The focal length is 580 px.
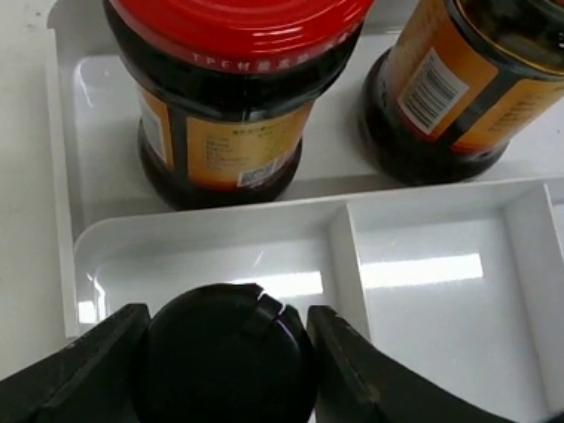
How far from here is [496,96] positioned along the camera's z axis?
7.28 inches

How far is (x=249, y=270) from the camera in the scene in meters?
0.238

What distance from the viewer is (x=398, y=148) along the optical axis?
0.776ft

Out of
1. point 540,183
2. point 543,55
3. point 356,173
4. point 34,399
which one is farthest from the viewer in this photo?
point 356,173

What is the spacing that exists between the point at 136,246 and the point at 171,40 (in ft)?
0.386

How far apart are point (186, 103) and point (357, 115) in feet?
0.441

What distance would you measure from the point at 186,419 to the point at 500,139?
15.6 cm

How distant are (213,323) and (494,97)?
0.119m

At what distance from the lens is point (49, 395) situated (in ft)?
0.276

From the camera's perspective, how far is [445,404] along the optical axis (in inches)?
3.26

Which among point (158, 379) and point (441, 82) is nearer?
point (158, 379)

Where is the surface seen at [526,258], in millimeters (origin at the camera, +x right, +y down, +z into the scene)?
(102, 20, 248)

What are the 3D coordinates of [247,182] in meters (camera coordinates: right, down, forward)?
(-0.012, -0.010, 0.202)

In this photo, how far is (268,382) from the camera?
0.387 feet

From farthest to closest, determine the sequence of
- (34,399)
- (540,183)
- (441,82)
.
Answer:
(540,183) → (441,82) → (34,399)

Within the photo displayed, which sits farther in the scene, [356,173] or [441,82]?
[356,173]

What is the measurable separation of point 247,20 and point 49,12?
0.132m

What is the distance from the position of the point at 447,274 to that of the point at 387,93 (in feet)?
0.265

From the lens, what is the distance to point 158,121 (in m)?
0.172

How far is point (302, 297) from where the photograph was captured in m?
0.238

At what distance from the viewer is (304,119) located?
0.178m

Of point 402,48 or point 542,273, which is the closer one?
point 402,48

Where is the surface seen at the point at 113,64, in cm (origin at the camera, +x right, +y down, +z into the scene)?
(-7.5, -6.5, 25.8)
